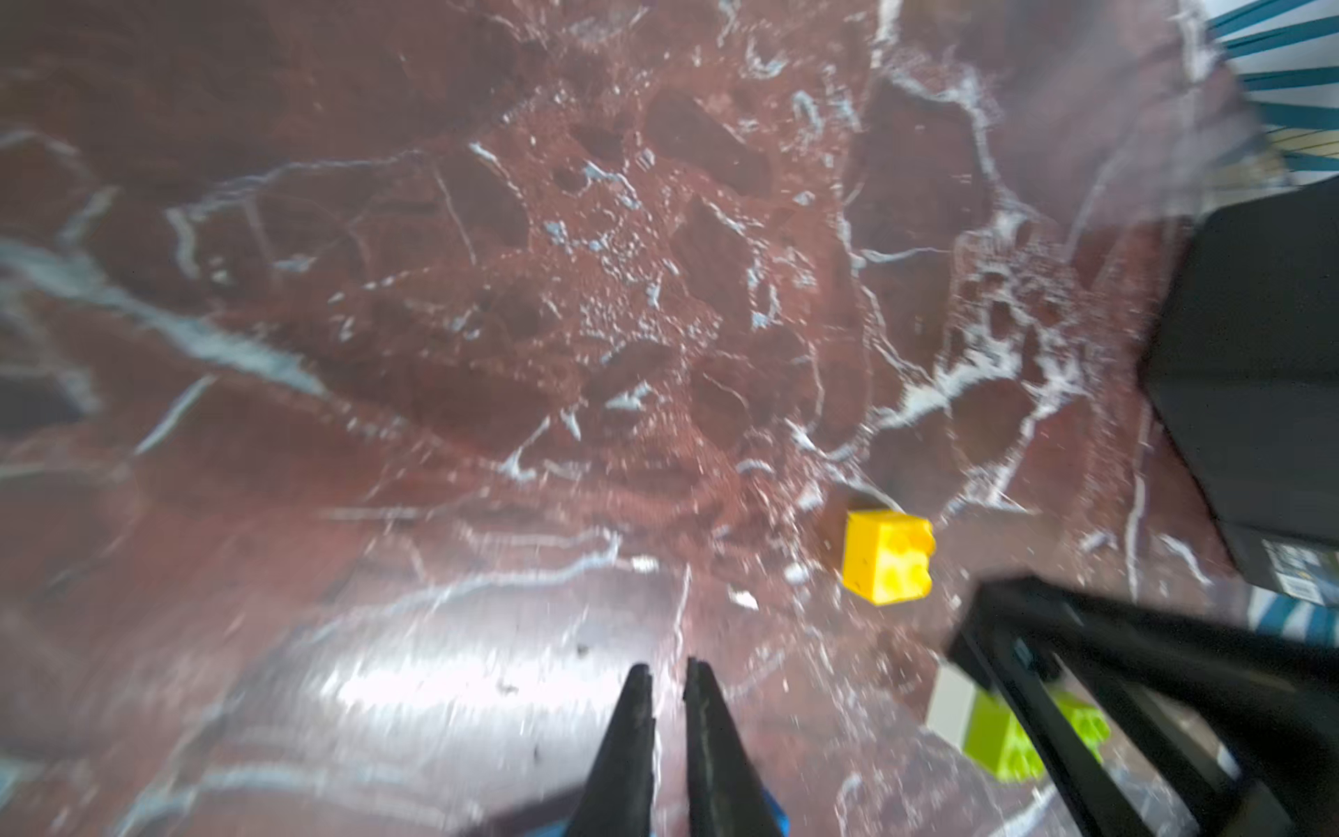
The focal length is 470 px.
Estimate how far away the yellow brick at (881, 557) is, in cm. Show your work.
Actual size ≈ 3.6 cm
Endpoints: (844, 554), (927, 561)
Size in the image = √((927 − 844)² + (561 − 554)²) = 83 px
Depth = focal length × actual size / size in the image = 470 × 3.6 / 83 = 20.4 cm
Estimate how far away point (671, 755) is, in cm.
18.3
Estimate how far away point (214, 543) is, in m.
0.118
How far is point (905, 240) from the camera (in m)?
0.214
